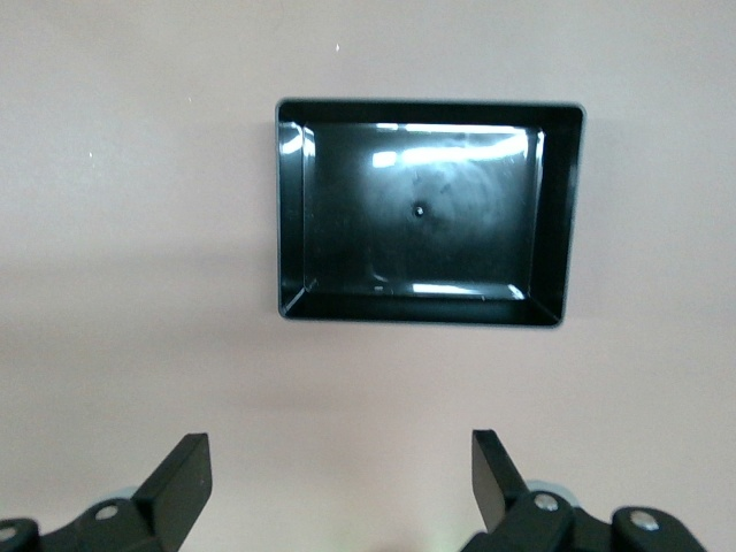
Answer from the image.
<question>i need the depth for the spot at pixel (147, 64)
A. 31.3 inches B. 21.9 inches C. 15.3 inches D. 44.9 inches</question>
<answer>B.</answer>
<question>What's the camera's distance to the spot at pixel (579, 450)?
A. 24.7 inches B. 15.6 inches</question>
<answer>A.</answer>
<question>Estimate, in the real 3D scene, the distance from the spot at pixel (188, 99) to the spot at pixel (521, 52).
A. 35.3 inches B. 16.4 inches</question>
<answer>B.</answer>
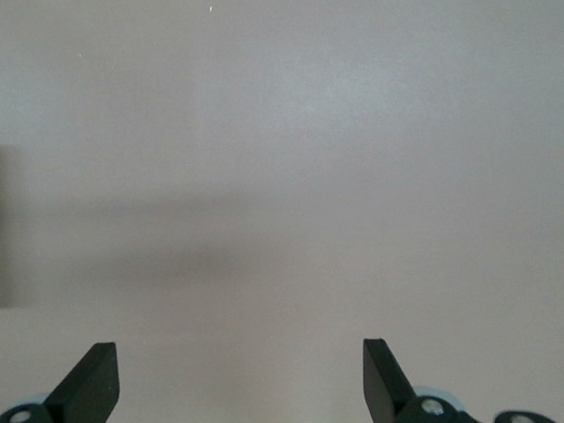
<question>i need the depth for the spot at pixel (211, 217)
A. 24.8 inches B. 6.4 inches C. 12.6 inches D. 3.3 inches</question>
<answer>A.</answer>
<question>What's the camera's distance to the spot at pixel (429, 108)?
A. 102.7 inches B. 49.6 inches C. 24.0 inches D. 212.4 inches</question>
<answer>C.</answer>
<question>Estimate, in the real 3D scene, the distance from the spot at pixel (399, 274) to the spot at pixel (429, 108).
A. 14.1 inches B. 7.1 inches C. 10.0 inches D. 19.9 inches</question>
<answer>C.</answer>
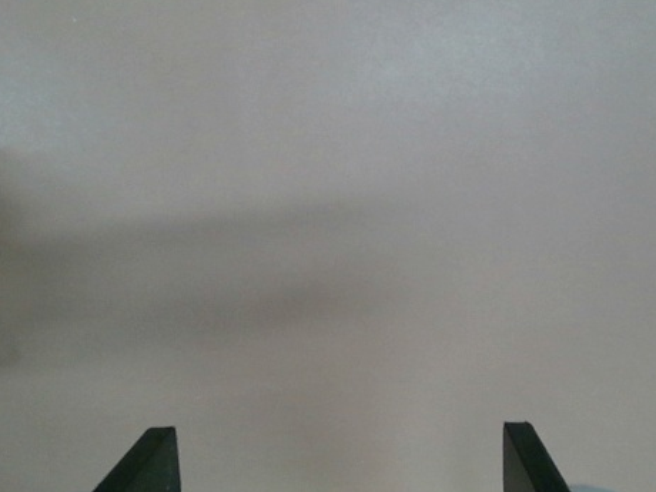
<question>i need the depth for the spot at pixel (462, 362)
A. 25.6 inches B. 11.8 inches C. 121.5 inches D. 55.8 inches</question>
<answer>A.</answer>
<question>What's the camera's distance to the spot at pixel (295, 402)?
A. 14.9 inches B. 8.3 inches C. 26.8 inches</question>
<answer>C.</answer>
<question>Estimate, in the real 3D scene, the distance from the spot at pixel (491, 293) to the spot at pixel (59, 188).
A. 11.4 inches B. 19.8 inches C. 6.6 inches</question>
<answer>B.</answer>
